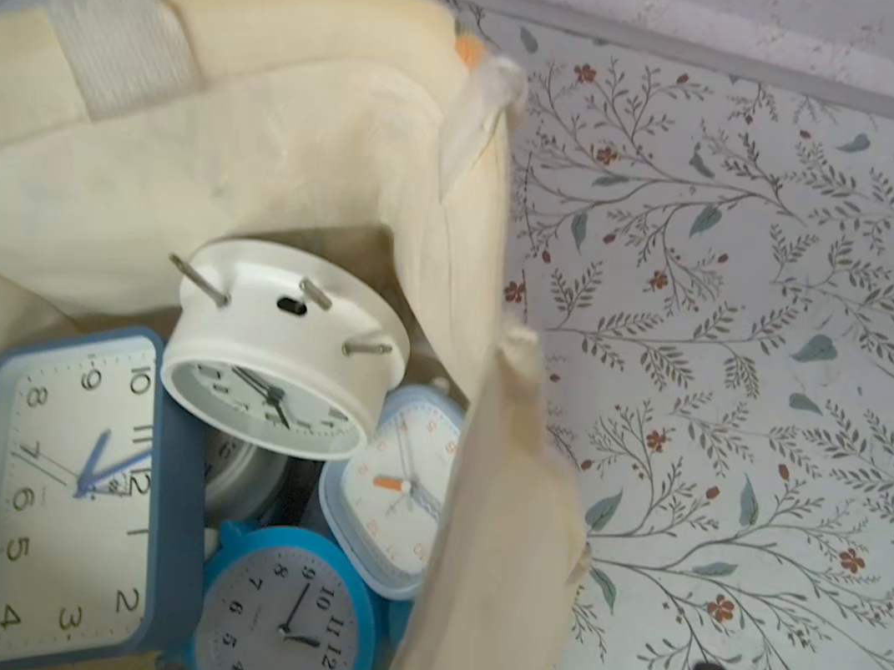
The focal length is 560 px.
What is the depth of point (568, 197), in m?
0.443
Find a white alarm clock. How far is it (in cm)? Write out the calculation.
Position in the image: (290, 342)
Endpoints: (181, 315), (393, 386)
Apparent size = √((393 - 181)² + (386 - 315)²) = 224 px
Real size ≈ 9.7 cm
Depth = focal length · real size / apparent size = 560 · 9.7 / 224 = 24.2 cm
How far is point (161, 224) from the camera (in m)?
0.238
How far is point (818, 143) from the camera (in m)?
0.444
